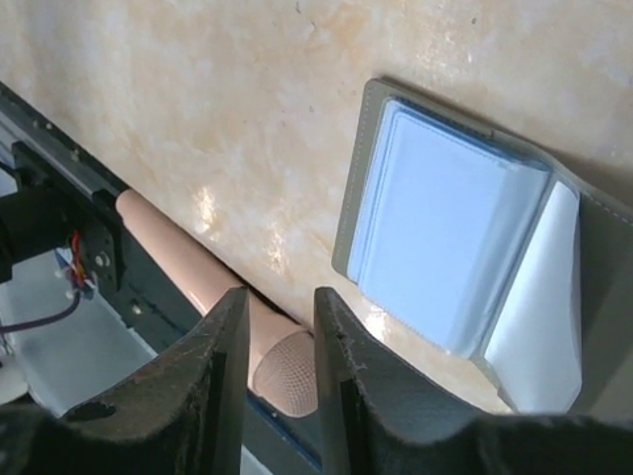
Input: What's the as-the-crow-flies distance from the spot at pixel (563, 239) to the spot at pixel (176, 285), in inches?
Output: It's about 10.8 in.
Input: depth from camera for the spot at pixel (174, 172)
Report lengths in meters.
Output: I'd estimate 0.383 m.
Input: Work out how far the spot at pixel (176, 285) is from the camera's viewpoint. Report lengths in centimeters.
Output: Looks like 39.7 cm.
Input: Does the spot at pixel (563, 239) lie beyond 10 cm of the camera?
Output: Yes
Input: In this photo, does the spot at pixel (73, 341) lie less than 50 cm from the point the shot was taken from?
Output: No
